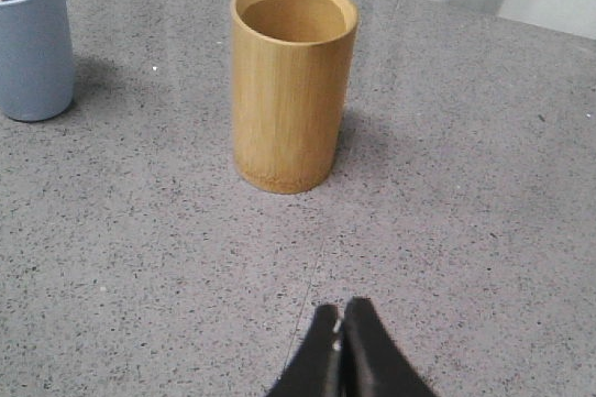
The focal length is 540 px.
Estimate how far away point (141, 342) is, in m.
0.31
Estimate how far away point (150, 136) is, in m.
0.43
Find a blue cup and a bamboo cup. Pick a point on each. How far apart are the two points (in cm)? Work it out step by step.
Blue cup: at (32, 51), depth ≈ 36.9 cm
Bamboo cup: at (294, 25), depth ≈ 38.5 cm
Offset across the image ≈ 17.7 cm
Depth offset = 38.5 - 36.9 = 1.6 cm
Distance = sqrt(offset across the image^2 + depth offset^2) = sqrt(17.7^2 + 1.6^2) = 17.8 cm
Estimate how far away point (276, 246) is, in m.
0.37
